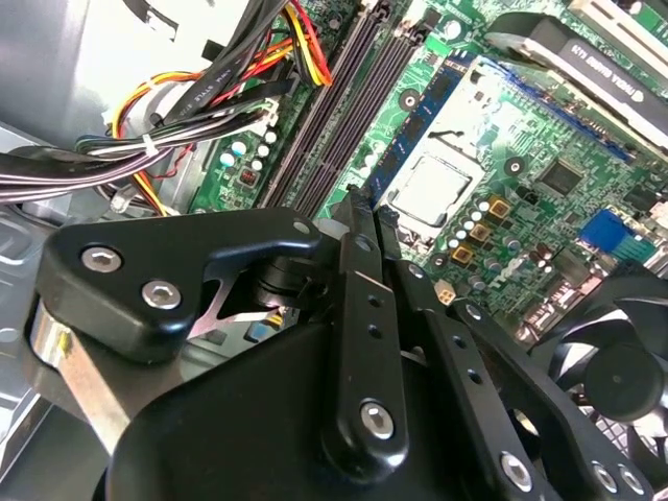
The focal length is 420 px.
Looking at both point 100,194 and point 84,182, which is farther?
point 100,194

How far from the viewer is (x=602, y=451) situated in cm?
8.2

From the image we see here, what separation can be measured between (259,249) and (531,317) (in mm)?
255

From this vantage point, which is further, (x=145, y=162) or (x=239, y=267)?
(x=145, y=162)

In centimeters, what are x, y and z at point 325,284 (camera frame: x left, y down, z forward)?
(0.2, 0.9, 10.9)

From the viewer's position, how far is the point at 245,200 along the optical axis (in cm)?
24.8

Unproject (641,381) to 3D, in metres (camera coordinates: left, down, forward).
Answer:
(-0.139, 0.060, 0.184)

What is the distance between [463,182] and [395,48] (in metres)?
0.083

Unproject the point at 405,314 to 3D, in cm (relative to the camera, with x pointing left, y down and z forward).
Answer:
(-1.9, 1.7, 10.7)

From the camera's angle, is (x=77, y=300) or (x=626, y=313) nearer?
(x=77, y=300)

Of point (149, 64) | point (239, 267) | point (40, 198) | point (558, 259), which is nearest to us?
point (239, 267)

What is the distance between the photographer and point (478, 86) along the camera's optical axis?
21.6cm

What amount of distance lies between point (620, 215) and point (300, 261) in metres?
0.235

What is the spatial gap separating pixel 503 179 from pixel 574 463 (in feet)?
0.634

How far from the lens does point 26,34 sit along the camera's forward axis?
216mm

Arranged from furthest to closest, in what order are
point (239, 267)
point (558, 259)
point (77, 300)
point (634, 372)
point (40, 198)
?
point (558, 259), point (634, 372), point (40, 198), point (239, 267), point (77, 300)

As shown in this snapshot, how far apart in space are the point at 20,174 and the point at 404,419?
0.506ft

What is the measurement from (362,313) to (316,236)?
0.112 feet

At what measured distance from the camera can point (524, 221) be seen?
0.259 meters

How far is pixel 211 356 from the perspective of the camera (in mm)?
319

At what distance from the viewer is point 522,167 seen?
240 millimetres

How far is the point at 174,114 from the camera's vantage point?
16.9 cm

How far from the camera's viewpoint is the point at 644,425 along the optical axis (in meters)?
0.181
